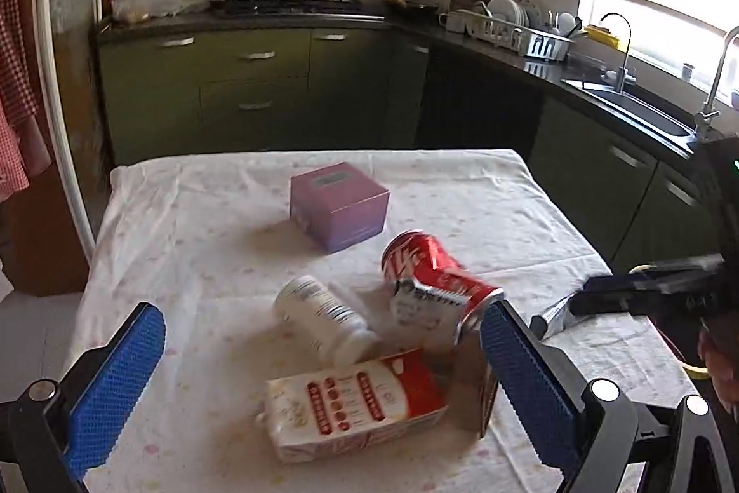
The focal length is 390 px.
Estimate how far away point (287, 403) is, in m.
0.226
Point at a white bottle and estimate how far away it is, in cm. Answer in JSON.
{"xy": [325, 319], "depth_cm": 27.4}
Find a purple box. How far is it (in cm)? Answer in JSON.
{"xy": [341, 205], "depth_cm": 38.4}
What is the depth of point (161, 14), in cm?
147.2
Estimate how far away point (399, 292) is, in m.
0.255
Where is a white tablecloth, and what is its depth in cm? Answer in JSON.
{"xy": [207, 240], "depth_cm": 40.6}
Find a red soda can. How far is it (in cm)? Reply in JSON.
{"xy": [439, 275], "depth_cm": 29.4}
